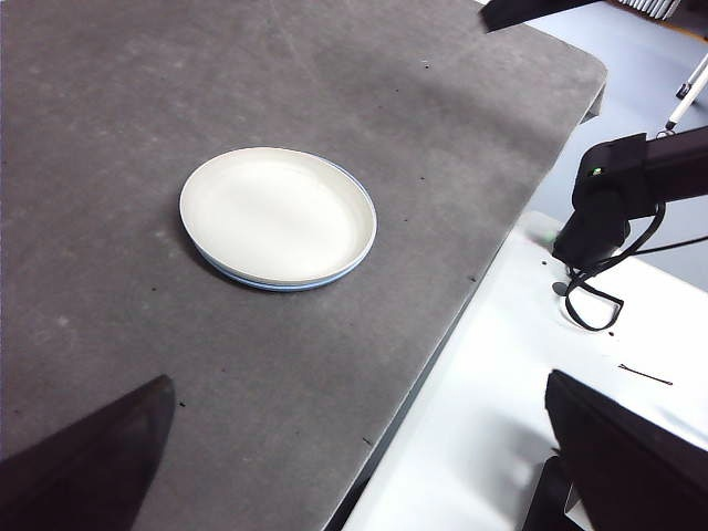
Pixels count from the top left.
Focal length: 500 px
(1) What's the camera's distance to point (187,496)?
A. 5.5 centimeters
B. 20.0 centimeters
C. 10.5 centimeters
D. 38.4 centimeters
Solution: D. 38.4 centimeters
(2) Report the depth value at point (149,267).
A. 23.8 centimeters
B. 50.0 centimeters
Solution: B. 50.0 centimeters
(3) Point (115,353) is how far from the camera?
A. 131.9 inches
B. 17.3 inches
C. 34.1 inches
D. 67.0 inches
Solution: B. 17.3 inches
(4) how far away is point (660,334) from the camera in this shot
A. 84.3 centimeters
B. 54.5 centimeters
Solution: B. 54.5 centimeters
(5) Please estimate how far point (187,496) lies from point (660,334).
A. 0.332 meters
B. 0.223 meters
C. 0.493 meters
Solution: C. 0.493 meters
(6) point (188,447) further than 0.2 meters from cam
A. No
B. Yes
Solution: B. Yes
